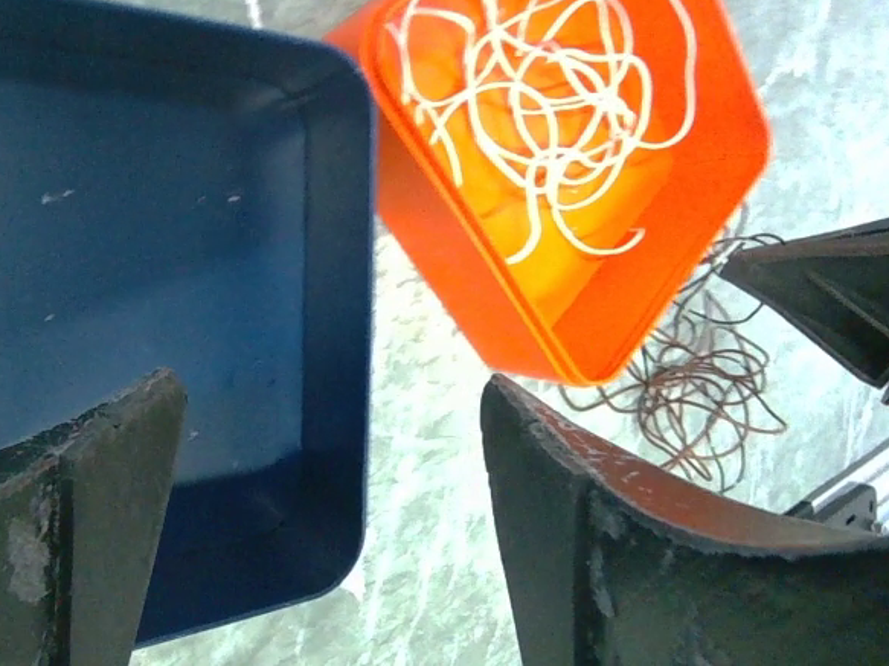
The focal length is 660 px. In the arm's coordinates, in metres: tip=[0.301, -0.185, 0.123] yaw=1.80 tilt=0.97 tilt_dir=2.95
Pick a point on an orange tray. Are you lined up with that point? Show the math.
Orange tray: at (688, 169)
Going straight down, the gripper lands at: (185, 339)
Gap right in the image ~ 0.282 m
Gap up in the image ~ 0.087 m
Image right, in the arm's axes = (cos(yaw), sin(yaw)) = (cos(1.80), sin(1.80)) = (-0.227, 0.974)
Image up, in the arm's axes = (-sin(yaw), cos(yaw)) = (-0.974, -0.227)
Move = gap right * image right + gap up * image up = 0.282 * (-0.227, 0.974) + 0.087 * (-0.974, -0.227) = (-0.149, 0.255) m
Goal = tip + move = (0.301, -0.185) + (-0.149, 0.255) = (0.152, 0.070) m
Length of the move = sqrt((-0.149)**2 + 0.255**2) = 0.295 m
Lined up (within 0.02 m)? 0.295 >= 0.02, so no
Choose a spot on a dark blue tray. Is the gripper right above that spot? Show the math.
Dark blue tray: at (41, 179)
Going straight down, the gripper lands at: (185, 339)
Gap right in the image ~ -0.050 m
Gap up in the image ~ 0.056 m
Image right, in the arm's axes = (cos(yaw), sin(yaw)) = (cos(1.80), sin(1.80)) = (-0.227, 0.974)
Image up, in the arm's axes = (-sin(yaw), cos(yaw)) = (-0.974, -0.227)
Move = gap right * image right + gap up * image up = -0.050 * (-0.227, 0.974) + 0.056 * (-0.974, -0.227) = (-0.043, -0.061) m
Goal = tip + move = (0.301, -0.185) + (-0.043, -0.061) = (0.258, -0.246) m
Length of the move = sqrt((-0.043)**2 + (-0.061)**2) = 0.075 m
Lined up (within 0.02 m)? 0.075 >= 0.02, so no
